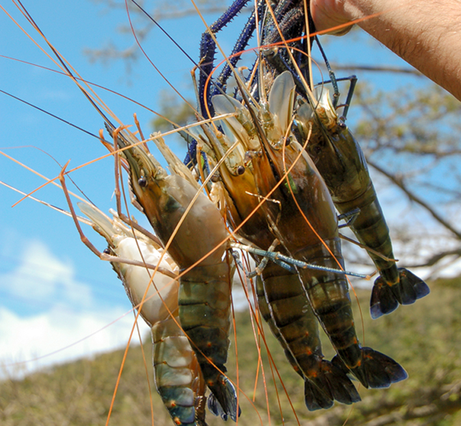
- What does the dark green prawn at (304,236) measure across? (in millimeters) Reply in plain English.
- Measured across, the dark green prawn at (304,236) comes to 37 mm.
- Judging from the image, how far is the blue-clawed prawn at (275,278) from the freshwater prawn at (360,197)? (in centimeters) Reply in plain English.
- Measured in 3D, the distance from the blue-clawed prawn at (275,278) to the freshwater prawn at (360,197) is 9.7 cm.
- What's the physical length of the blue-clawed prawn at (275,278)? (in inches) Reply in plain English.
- End to end, the blue-clawed prawn at (275,278) spans about 9.0 in.
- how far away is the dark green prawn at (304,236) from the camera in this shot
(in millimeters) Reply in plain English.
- From the viewpoint of this photo, the dark green prawn at (304,236) is 446 mm away.
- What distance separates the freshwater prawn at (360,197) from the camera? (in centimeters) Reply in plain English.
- Looking through the camera, the freshwater prawn at (360,197) is about 50.3 cm away.
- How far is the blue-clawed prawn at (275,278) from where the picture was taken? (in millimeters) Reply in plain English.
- In camera coordinates, the blue-clawed prawn at (275,278) has a depth of 463 mm.
